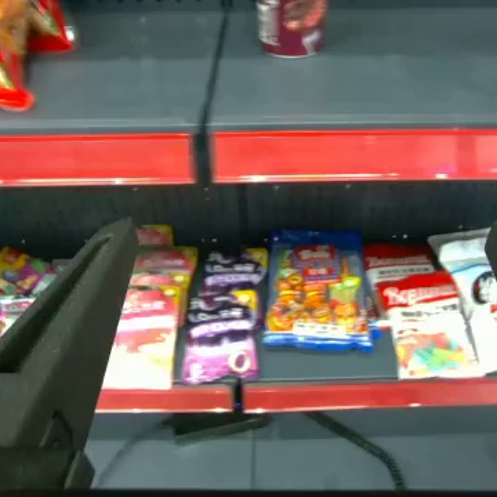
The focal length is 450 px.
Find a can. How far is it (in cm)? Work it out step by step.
Location: (286, 40)
Opposite edges: (258, 28), (323, 28)
Size in the image = 323 − 258 = 65 px
Real size ≈ 6.5 cm
Depth = focal length × real size ÷ size in the image = 450 × 6.5 ÷ 65 = 45.0 cm
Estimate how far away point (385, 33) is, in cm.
50.3
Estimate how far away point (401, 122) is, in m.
0.354
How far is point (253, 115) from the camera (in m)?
0.365
